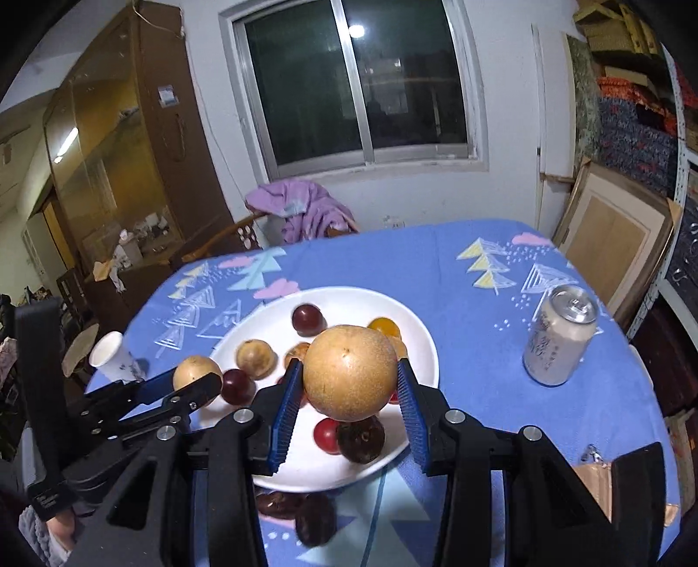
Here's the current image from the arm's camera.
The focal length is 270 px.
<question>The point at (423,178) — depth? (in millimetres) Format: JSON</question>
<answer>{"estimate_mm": 1150}</answer>
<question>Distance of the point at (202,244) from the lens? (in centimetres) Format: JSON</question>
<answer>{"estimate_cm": 112.2}</answer>
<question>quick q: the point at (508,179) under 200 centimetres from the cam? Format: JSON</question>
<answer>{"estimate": true}</answer>
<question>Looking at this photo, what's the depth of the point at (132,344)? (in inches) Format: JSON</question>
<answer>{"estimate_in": 15.6}</answer>
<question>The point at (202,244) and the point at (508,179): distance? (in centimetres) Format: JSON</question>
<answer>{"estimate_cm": 151.2}</answer>
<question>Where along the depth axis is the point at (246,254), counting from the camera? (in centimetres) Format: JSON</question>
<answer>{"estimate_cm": 59.0}</answer>
